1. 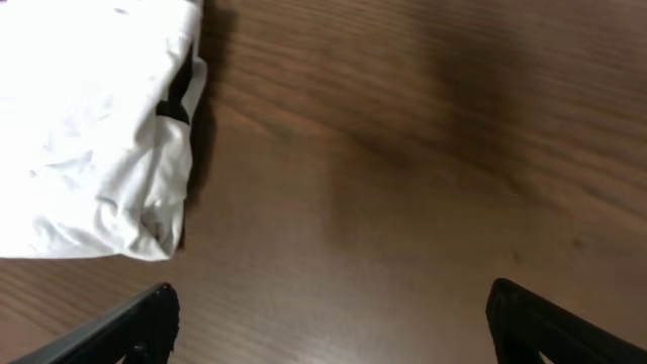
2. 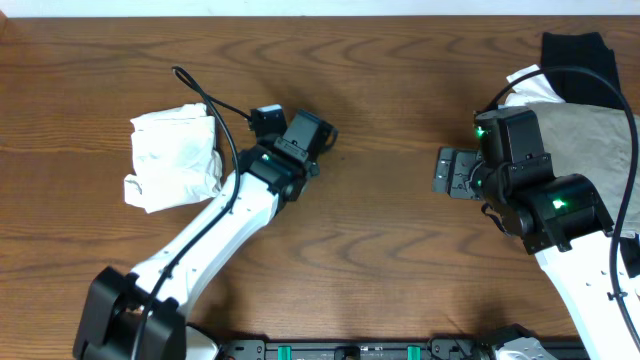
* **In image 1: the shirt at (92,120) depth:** 0.19 metres
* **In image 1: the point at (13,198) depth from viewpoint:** 0.19 metres
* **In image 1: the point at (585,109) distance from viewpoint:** 0.22 metres
